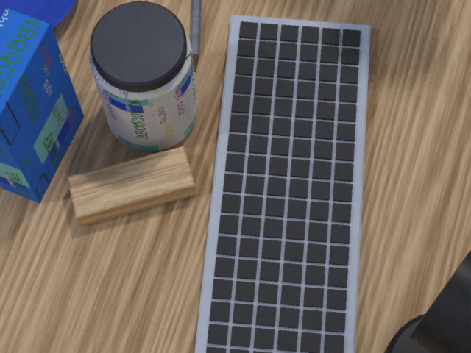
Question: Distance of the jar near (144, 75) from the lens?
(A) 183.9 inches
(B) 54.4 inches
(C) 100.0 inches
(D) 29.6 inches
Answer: (D) 29.6 inches

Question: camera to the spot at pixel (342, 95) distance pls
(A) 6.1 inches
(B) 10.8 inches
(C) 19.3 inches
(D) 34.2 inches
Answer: (D) 34.2 inches

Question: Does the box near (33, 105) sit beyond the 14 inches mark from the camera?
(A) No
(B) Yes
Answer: (B) Yes

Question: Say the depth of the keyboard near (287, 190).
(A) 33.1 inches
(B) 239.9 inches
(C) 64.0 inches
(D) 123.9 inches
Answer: (A) 33.1 inches

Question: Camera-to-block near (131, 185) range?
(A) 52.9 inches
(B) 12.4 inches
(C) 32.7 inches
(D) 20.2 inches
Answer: (C) 32.7 inches

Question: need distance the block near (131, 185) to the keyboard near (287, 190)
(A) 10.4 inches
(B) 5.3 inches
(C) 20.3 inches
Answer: (B) 5.3 inches

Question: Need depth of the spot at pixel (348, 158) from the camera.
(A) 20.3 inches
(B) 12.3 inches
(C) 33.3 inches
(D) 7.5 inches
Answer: (C) 33.3 inches

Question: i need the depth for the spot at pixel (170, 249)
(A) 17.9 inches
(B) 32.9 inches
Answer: (B) 32.9 inches

